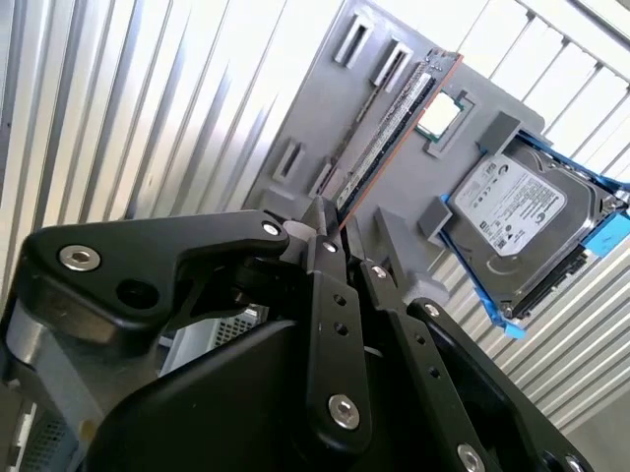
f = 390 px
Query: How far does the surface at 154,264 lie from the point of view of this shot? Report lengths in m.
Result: 0.07 meters
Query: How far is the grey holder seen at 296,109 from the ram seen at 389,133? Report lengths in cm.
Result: 22 centimeters
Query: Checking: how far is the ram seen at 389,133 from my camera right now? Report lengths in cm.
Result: 14 centimeters
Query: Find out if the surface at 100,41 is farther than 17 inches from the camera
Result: no
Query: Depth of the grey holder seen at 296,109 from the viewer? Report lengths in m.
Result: 0.34 meters
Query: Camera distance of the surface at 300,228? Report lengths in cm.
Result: 13 centimeters
